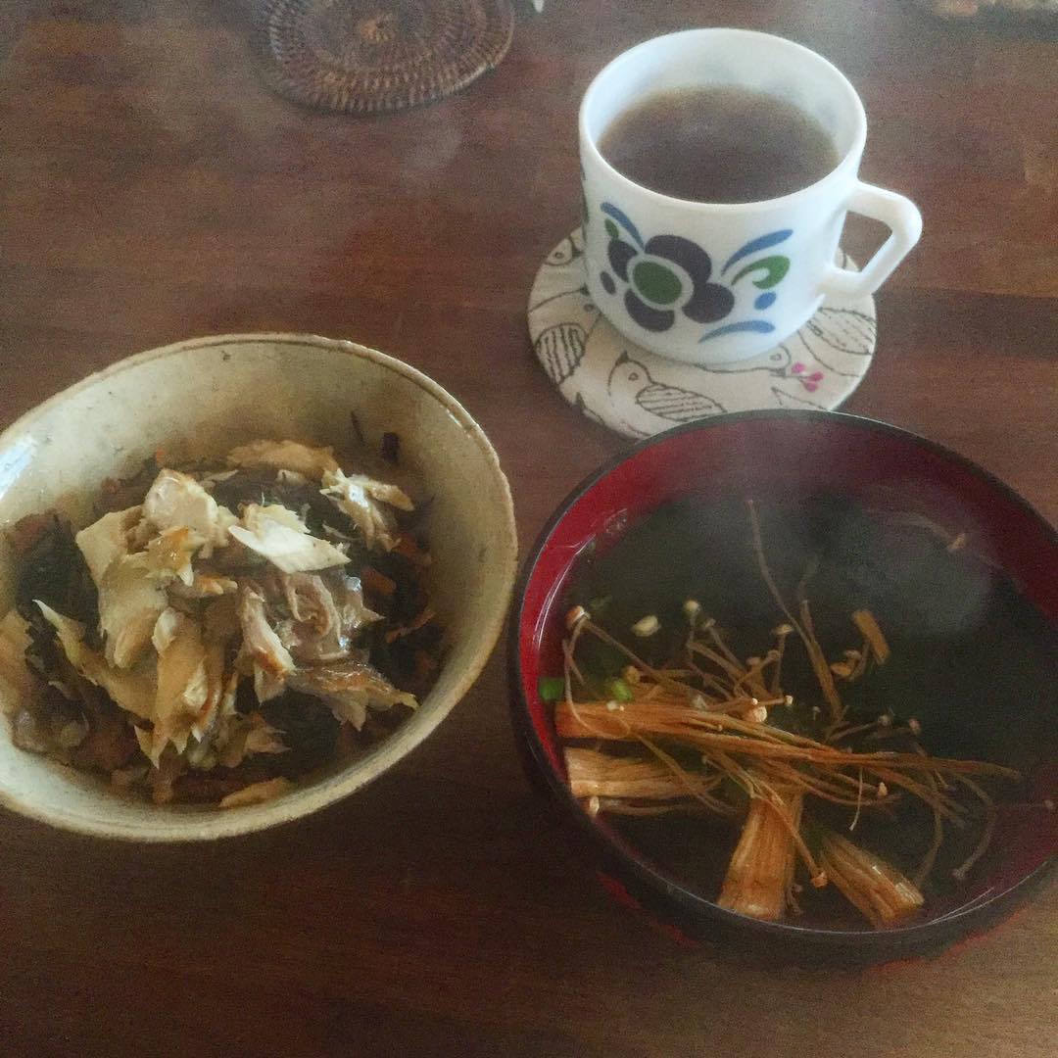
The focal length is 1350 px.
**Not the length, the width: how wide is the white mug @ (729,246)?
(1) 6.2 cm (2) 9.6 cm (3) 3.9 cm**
(2)

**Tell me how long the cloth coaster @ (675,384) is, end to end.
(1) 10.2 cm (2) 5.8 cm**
(1)

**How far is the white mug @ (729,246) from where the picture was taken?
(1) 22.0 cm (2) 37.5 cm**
(2)

